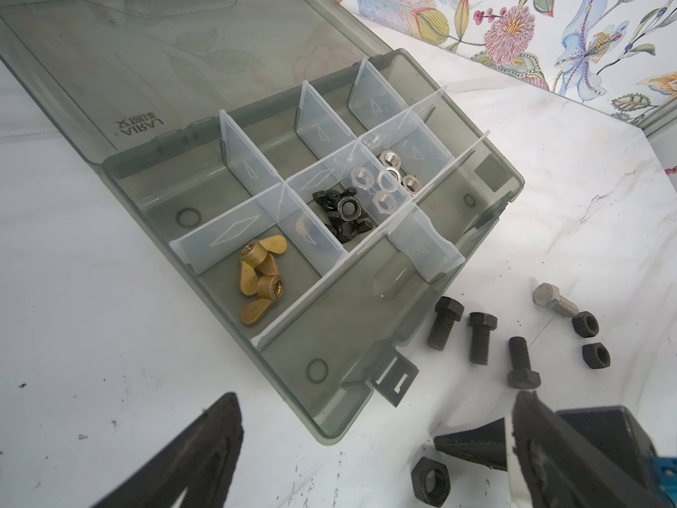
Question: Tallying items from right to left across the image, does the silver screw near <547, 297> get tallied before the lid?
Answer: yes

Question: Suppose someone mistakenly exchanged the positions of the silver screw near <547, 297> and the lid. Would the lid end up on the left or right of the silver screw near <547, 297> from this camera's view?
Answer: right

Question: Reading the picture downward from its upper edge, which comes last, the lid or the silver screw near <547, 297>?
Answer: the silver screw

Question: If you swept your eyes down from the top edge of the picture, which of the silver screw near <547, 297> or the lid would you come to first?
Answer: the lid

